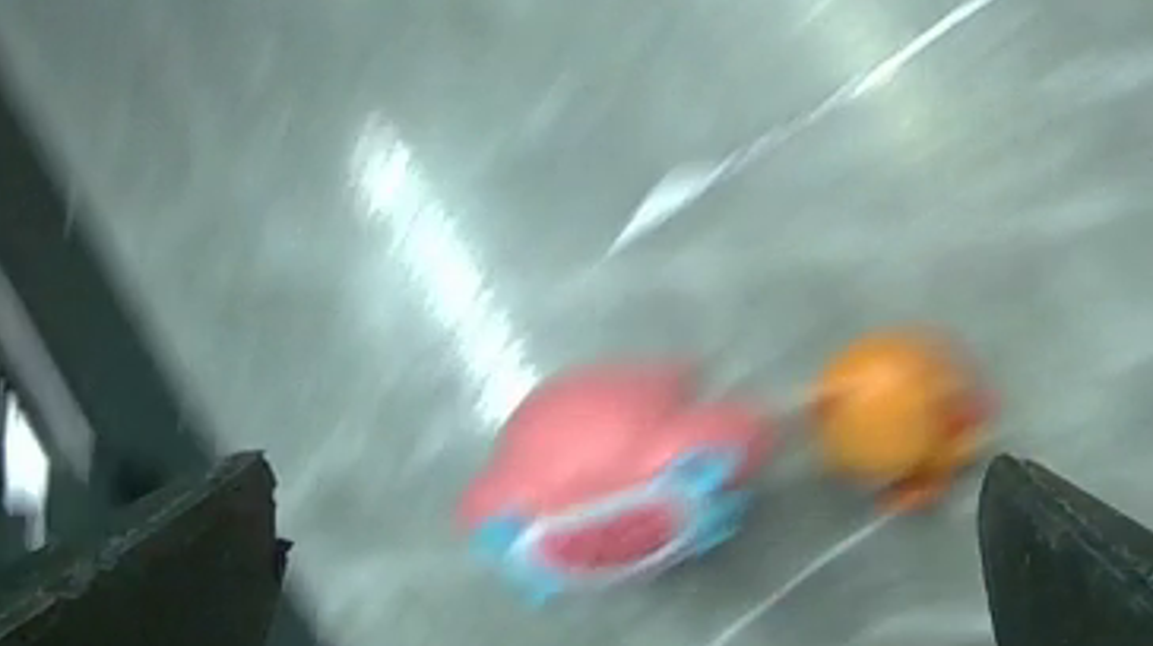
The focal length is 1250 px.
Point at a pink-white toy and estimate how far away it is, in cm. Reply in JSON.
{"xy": [616, 479], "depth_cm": 20.7}
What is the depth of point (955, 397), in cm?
21.2
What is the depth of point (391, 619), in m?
0.270
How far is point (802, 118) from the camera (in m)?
0.260
